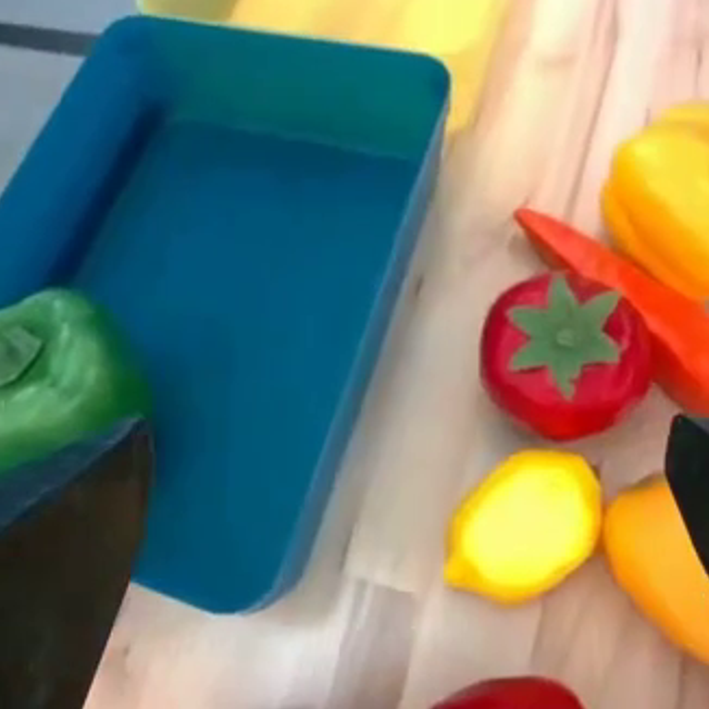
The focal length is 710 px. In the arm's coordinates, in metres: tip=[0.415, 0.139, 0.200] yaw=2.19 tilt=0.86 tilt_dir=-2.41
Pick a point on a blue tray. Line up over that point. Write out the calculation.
Blue tray: pixel (242, 257)
Going straight down, the gripper lands at: (439, 616)
Gap right in the picture ≈ -0.091 m
Gap up in the picture ≈ 0.176 m
Picture right, in the arm's axes = (cos(yaw), sin(yaw)) = (cos(2.19), sin(2.19)) = (-0.580, 0.814)
Picture up, in the arm's axes = (-sin(yaw), cos(yaw)) = (-0.814, -0.580)
Move = gap right × picture right + gap up × picture up = -0.091 × (-0.580, 0.814) + 0.176 × (-0.814, -0.580) = (-0.090, -0.176) m
Target = tip + move = (0.415, 0.139) + (-0.090, -0.176) = (0.325, -0.037) m
Distance to move = √((-0.090)² + (-0.176)²) = 0.198 m
Already lined up (within 0.02 m)? 0.198 ≥ 0.02, so no
